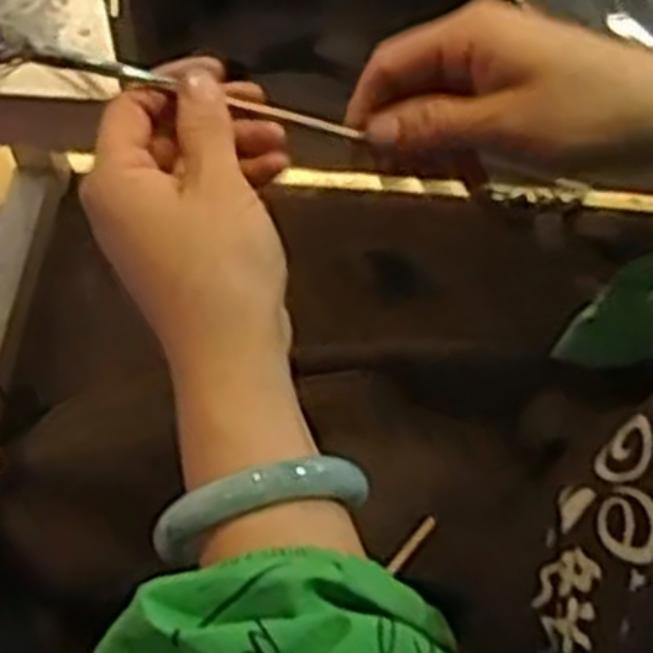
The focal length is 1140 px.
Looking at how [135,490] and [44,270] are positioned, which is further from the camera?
[44,270]

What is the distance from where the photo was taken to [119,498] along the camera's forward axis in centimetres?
58.1

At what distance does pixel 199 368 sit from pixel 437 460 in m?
0.133

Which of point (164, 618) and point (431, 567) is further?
point (431, 567)

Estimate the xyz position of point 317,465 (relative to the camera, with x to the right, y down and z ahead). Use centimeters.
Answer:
(-0.3, 4.3, 35.8)

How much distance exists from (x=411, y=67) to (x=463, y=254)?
3.146 ft

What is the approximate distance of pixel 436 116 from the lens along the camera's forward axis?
43.7 centimetres

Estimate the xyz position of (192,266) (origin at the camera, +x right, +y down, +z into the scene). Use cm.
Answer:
(-4.4, -2.0, 37.1)

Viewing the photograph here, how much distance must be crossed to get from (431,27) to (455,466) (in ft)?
0.560

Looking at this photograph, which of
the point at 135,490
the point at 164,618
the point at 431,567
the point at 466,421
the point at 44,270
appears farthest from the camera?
the point at 44,270

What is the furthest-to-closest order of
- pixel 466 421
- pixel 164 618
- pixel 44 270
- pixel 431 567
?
pixel 44 270 > pixel 466 421 > pixel 431 567 > pixel 164 618

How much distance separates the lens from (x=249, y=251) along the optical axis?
372 millimetres

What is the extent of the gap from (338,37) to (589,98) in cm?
34.0

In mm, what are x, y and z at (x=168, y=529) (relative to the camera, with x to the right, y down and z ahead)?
(-49, 63, 357)

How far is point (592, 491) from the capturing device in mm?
308

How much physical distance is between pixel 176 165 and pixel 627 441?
202 millimetres

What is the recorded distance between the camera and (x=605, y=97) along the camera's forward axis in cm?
41.8

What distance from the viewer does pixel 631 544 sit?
11.57 inches

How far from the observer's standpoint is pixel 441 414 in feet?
1.611

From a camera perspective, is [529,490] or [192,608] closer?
[192,608]

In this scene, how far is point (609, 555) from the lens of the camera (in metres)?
0.297

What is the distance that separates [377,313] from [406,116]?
95.1 cm

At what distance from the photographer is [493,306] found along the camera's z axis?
140.6cm
